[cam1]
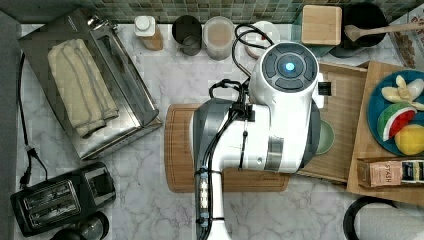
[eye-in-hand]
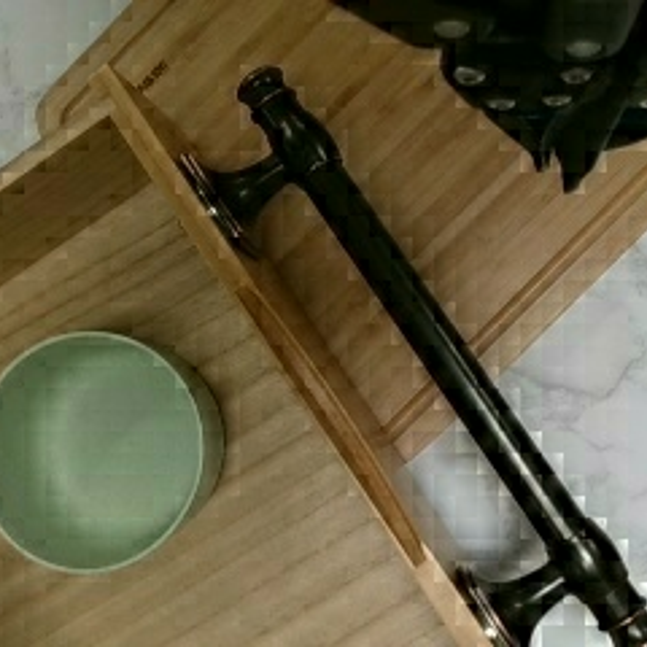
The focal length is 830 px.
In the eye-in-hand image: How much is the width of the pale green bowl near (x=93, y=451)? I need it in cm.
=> 11.5 cm
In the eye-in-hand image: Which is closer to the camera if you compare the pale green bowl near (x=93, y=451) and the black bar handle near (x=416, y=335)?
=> the black bar handle
